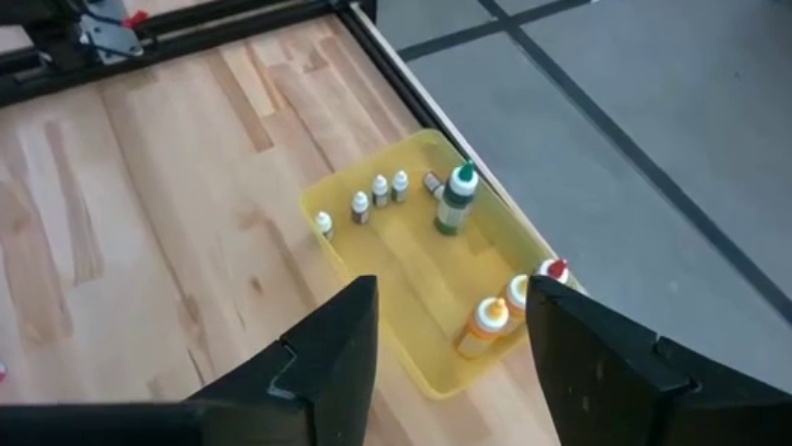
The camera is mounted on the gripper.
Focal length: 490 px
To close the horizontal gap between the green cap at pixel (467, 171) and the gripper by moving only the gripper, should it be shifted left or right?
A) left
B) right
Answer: B
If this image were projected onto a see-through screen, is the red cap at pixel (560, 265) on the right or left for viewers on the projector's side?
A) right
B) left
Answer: A
